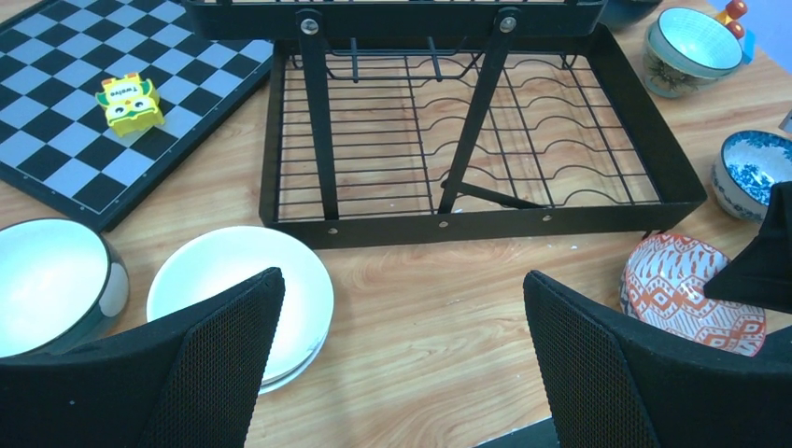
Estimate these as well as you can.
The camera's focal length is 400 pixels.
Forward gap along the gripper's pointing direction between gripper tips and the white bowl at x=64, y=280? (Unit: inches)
3.8 inches.
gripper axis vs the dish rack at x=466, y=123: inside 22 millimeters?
No.
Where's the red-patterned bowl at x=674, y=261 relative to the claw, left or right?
Right.
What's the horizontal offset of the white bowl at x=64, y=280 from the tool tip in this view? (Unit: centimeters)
Left by 28.9 centimeters.
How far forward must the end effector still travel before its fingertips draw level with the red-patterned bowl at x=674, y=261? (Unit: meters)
0.135 meters.
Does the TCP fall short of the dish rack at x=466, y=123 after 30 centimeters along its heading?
No.
